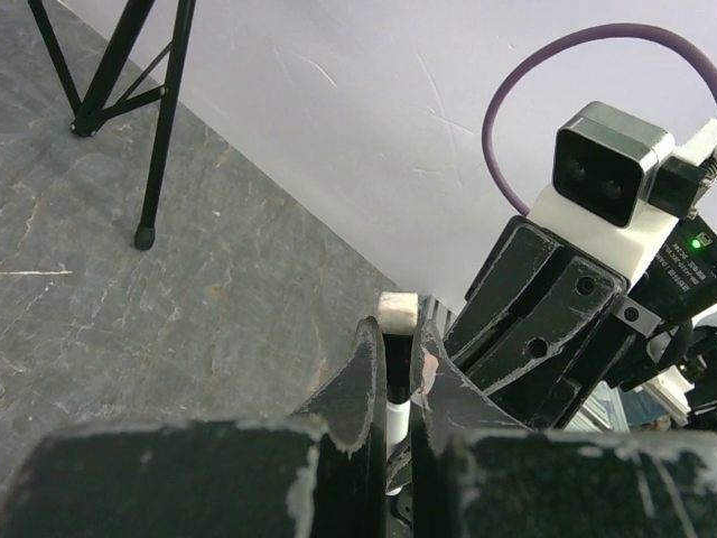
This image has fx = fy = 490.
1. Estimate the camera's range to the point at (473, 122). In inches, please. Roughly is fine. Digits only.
26
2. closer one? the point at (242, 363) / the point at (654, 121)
point at (242, 363)
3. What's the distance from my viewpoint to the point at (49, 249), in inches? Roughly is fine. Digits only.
18
